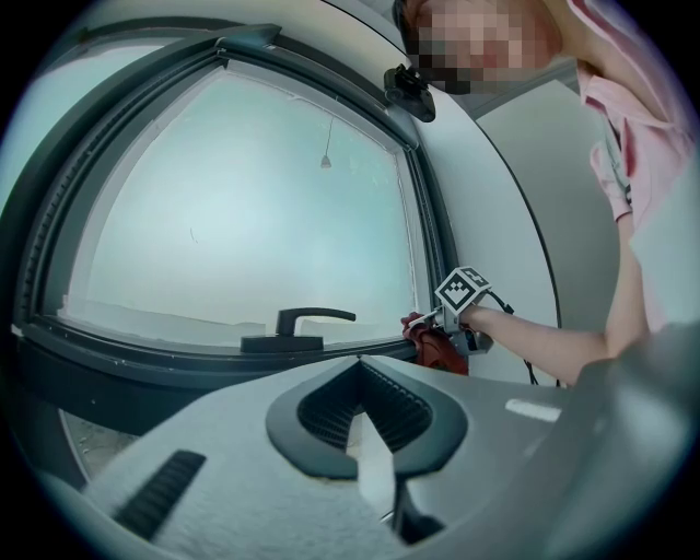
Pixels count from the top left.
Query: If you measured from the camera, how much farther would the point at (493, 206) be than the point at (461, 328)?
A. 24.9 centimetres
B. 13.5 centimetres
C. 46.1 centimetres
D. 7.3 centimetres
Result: B
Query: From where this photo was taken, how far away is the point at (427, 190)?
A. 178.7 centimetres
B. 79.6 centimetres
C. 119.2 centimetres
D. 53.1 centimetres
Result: D
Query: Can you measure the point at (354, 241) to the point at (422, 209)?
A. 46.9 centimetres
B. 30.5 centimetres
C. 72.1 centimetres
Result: B
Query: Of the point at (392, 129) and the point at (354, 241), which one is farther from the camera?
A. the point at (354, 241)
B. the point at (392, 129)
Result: B
